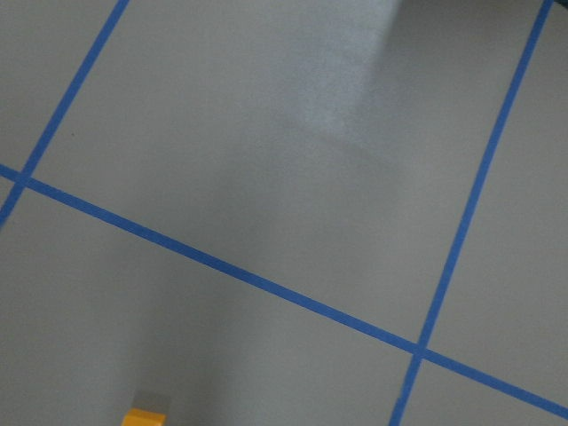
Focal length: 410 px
what is distance of pixel (x=444, y=85) to the camera
Answer in centimetres. Format: JSON -> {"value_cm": 42.7}
distance from camera to pixel (x=76, y=238)? Answer in centimetres. Format: JSON -> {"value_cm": 37.3}
Find the real distance, not the image one, between pixel (x=76, y=238) and pixel (x=444, y=85). Answer in centimetres. Format: JSON -> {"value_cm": 39.1}
Please estimate how far pixel (x=470, y=355) lies from pixel (x=239, y=195). Answer in centimetres. Format: JSON -> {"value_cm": 26.9}
Pixel (x=470, y=355) is how far from the camera? Answer in centimetres. Format: JSON -> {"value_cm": 39.1}
Distance, pixel (x=236, y=295) to pixel (x=108, y=279)? Answer in centimetres. Format: JSON -> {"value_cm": 11.6}
From where this photo was taken, how far away is pixel (x=236, y=295)? Answer in centimetres. Format: JSON -> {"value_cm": 37.9}
Estimate the distance from the camera to pixel (x=432, y=90). Answer in centimetres. Format: JSON -> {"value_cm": 42.5}
